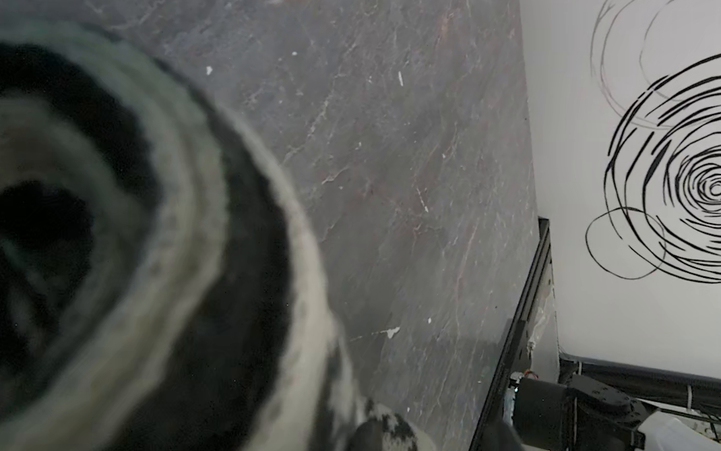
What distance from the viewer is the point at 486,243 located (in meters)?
0.444

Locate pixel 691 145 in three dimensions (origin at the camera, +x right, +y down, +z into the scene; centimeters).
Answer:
(44.0, -9.8, 53.2)

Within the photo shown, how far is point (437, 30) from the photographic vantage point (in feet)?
1.062

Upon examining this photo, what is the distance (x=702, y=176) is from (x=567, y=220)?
19.6 centimetres

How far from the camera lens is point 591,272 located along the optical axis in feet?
2.283

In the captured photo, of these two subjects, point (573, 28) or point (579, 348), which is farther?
point (579, 348)

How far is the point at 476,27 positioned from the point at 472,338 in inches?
10.70

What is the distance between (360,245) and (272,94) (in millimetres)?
95

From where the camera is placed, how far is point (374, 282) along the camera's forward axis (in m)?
0.270

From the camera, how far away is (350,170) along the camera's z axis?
0.243 metres

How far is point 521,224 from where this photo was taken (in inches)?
21.92

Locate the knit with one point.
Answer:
(69,265)

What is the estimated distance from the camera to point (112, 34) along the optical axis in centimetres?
13.9

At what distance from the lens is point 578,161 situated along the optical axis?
0.621 metres

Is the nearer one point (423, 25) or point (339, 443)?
point (339, 443)

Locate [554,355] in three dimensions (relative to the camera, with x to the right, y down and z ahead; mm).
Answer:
(336, 208, 752)

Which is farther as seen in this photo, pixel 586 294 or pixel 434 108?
pixel 586 294

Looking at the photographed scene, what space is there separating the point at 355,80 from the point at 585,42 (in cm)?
45.2
